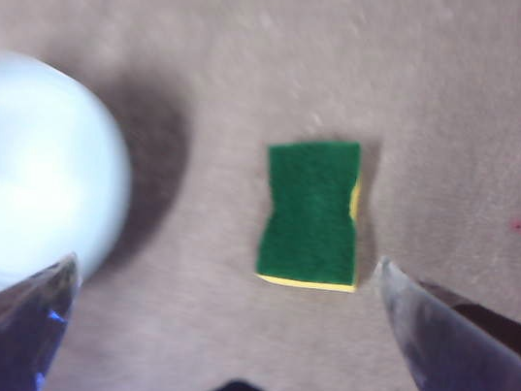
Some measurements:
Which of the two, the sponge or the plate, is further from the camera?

plate

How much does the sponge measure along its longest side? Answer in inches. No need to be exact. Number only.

4

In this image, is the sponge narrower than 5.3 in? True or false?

true

